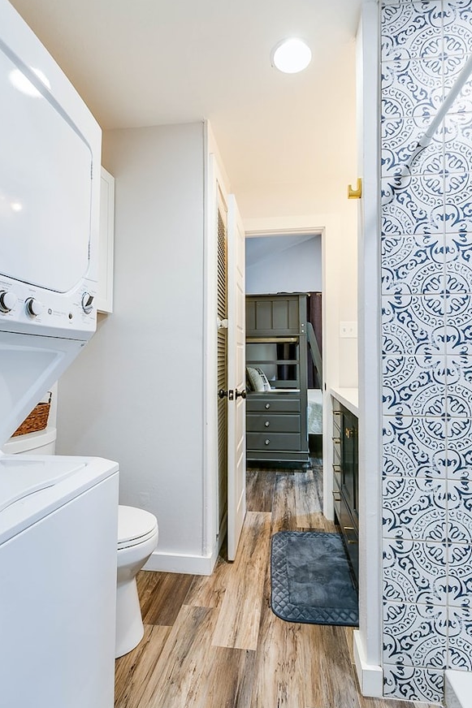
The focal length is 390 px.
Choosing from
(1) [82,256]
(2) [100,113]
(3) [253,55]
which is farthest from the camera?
(2) [100,113]

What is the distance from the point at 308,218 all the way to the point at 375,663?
8.09 ft

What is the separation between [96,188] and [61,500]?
2.95 feet

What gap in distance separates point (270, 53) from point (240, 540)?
2480 mm

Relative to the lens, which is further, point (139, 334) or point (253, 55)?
point (139, 334)

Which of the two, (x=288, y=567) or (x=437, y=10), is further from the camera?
(x=288, y=567)

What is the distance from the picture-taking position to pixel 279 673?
1.37 m

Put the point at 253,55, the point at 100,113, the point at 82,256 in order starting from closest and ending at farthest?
the point at 82,256
the point at 253,55
the point at 100,113

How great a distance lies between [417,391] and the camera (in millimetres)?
1253

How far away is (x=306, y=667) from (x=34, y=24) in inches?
101

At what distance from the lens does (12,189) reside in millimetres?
831

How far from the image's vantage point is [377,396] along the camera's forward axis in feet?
4.22

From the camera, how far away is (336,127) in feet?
6.82

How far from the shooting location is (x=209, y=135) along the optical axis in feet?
6.65

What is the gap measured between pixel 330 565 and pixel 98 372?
5.20 ft

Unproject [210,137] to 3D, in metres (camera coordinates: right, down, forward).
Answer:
(-0.13, -1.15, 2.06)

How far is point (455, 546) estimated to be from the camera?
122cm

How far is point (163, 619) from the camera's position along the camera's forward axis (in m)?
1.65

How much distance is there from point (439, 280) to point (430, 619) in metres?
1.07

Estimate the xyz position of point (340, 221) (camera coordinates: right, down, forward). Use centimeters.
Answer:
(75, -95, 275)

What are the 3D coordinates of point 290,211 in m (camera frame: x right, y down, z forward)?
(0.40, -1.04, 2.82)

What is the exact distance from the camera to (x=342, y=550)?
2223mm

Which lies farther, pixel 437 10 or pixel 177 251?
pixel 177 251
